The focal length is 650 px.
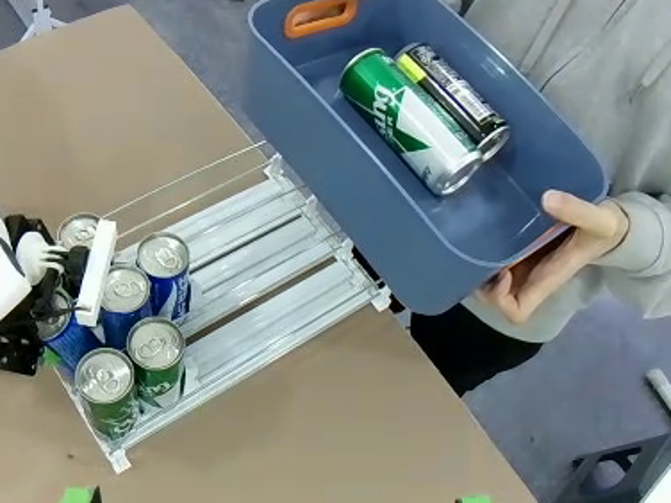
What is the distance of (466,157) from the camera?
0.559 meters

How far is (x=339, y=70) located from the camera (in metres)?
0.649

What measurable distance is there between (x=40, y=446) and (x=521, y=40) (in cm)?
65.5

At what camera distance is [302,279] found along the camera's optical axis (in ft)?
2.540

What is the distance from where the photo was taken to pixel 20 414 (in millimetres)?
612

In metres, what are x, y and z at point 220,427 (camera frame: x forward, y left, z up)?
(0.657, 0.121, -0.186)

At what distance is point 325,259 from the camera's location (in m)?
0.794

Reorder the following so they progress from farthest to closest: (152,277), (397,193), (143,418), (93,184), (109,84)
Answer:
(109,84) → (93,184) → (143,418) → (152,277) → (397,193)

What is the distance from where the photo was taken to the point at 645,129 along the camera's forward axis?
21.65 inches

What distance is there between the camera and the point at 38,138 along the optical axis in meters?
0.804

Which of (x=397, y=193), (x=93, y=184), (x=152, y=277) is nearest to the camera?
(x=397, y=193)

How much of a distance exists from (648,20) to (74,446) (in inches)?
27.41

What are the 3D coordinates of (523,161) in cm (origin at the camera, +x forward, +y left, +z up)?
(60.2, -18.2, 8.9)

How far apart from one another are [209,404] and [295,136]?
0.305 meters

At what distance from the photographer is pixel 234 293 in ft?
2.432

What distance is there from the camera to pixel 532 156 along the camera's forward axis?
0.589 meters

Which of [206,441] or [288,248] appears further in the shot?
[288,248]

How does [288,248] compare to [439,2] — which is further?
[288,248]

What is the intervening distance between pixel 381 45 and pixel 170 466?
49.6 centimetres

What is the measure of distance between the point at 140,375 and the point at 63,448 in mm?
152

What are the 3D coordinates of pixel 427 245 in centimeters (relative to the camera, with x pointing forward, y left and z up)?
(47.8, -6.9, 0.5)

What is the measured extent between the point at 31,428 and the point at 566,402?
163.0 centimetres

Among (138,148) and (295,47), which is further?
(138,148)
